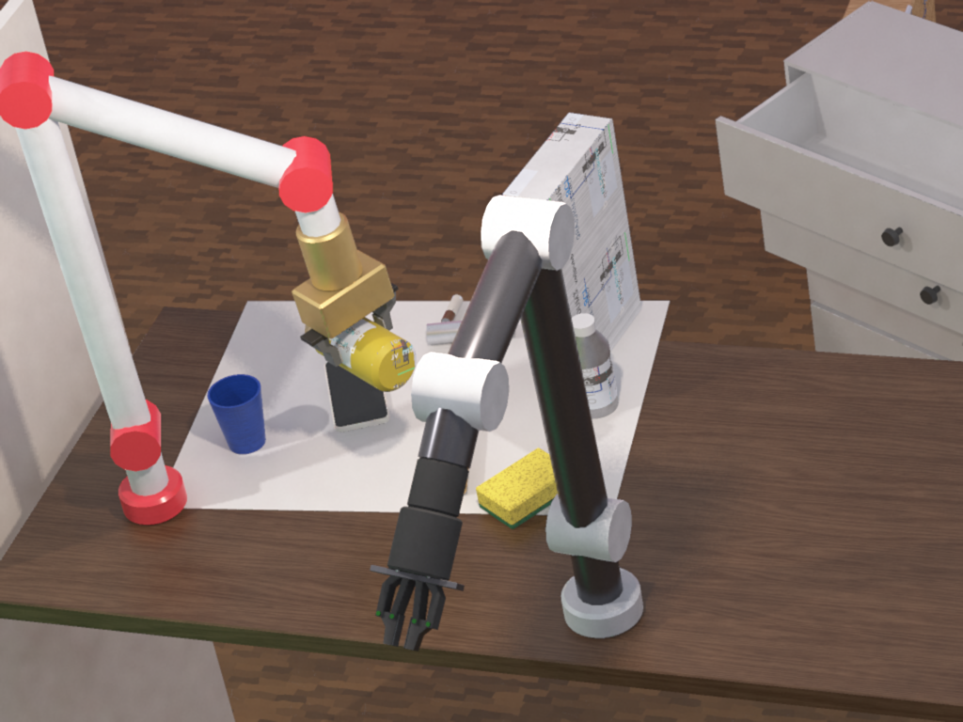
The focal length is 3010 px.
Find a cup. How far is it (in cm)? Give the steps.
Pixel: (239, 412)
Edge pixels: (227, 376), (258, 448)
Size in pixels = √((258 - 227)² + (448 - 376)²) = 78 px
Real size ≈ 9.7 cm
Distance from the camera = focal length × real size / size in pixels = 3010 × 9.7 / 78 = 374.3 cm
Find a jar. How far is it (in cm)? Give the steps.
Pixel: (375, 354)
Edge pixels: (358, 376), (386, 329)
Size in pixels = √((386 - 358)² + (376 - 329)²) = 55 px
Real size ≈ 6.4 cm
Distance from the camera = focal length × real size / size in pixels = 3010 × 6.4 / 55 = 350.3 cm
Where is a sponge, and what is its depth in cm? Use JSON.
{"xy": [519, 490], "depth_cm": 350.1}
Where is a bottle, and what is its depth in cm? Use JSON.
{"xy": [595, 367], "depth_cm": 359.1}
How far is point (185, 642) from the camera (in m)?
4.289
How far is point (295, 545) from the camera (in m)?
3.533
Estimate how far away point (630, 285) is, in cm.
375.8
